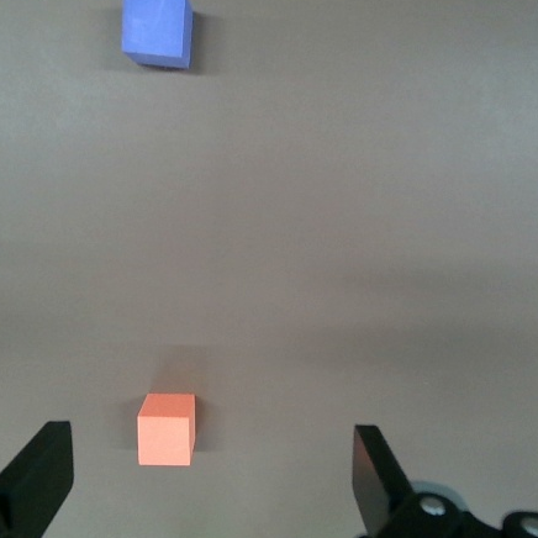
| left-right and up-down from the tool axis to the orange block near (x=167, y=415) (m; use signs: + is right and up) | -0.08, -0.17 |
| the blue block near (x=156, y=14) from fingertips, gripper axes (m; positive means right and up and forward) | -0.07, 0.26, 0.32 |
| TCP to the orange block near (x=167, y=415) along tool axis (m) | 0.38 |
